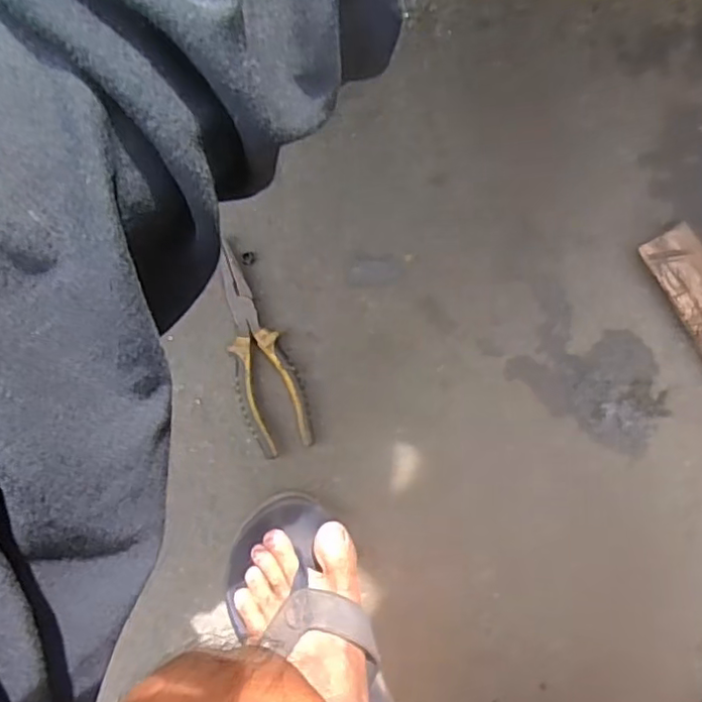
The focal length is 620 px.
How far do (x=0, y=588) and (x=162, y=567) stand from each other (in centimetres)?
41.2

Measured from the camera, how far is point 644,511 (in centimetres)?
53.0

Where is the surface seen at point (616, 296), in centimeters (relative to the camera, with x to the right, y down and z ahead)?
(23.1, -4.8, 53.9)

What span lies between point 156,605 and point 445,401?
0.988ft

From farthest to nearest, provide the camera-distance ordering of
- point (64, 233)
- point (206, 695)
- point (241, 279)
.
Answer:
point (241, 279) > point (206, 695) > point (64, 233)

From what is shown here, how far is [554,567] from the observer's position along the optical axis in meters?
0.523

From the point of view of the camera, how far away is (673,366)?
0.539 metres

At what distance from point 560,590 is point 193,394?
0.356 m

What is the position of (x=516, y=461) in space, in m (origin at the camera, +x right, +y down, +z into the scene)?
(0.141, 0.094, 0.527)

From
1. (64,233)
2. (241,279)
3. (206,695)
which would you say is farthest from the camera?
(241,279)

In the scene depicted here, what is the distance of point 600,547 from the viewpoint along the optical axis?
52.6 centimetres

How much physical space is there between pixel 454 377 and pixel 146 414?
1.234 feet

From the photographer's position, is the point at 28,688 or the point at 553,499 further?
the point at 553,499

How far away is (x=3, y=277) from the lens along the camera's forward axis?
0.143 metres

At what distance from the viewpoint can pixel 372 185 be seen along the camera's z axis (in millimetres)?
547

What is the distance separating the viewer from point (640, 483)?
1.746ft

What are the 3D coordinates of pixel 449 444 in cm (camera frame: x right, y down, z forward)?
(8.4, 8.0, 53.0)

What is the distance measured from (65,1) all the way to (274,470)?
44.0 centimetres

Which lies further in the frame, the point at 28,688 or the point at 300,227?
the point at 300,227

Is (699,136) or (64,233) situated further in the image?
(699,136)

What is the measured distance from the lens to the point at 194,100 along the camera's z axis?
0.147m

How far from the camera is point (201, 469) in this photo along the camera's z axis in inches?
21.18

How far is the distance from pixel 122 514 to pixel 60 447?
3.9 cm
